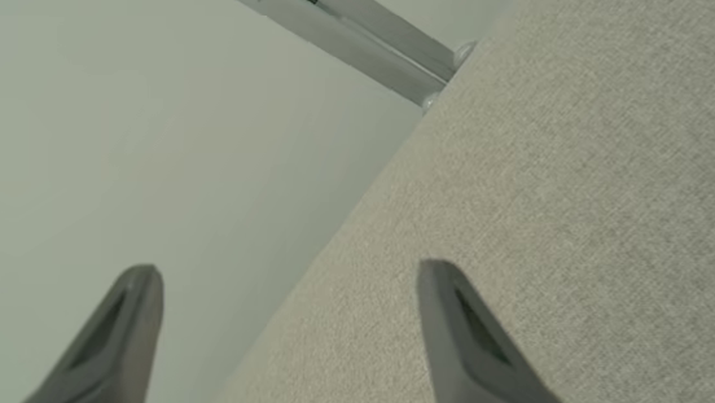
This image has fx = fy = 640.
(1) Is the spot at column 77, row 150 or the spot at column 240, row 268 the nearer one?
1) the spot at column 77, row 150 2) the spot at column 240, row 268
Solution: 1)
(2) Depth to the spot at column 179, row 86, please.
1) 163.4 centimeters 2) 356.9 centimeters 3) 74.8 centimeters
Solution: 3)
(3) depth from camera for the spot at column 596, row 402
1) 22.1 centimeters 2) 5.9 centimeters 3) 11.4 centimeters
Solution: 1)
(4) The spot at column 596, row 402 to the spot at column 179, row 86, how far?
1) 63.6 centimeters 2) 37.1 centimeters
Solution: 1)
(5) what depth is the spot at column 53, row 58 at
1) 123.0 centimeters 2) 70.8 centimeters 3) 213.4 centimeters
Solution: 2)
(6) What's the range from the camera to the spot at column 66, row 275?
1) 21.2 centimeters 2) 42.4 centimeters 3) 84.8 centimeters 4) 169.7 centimeters
Solution: 3)
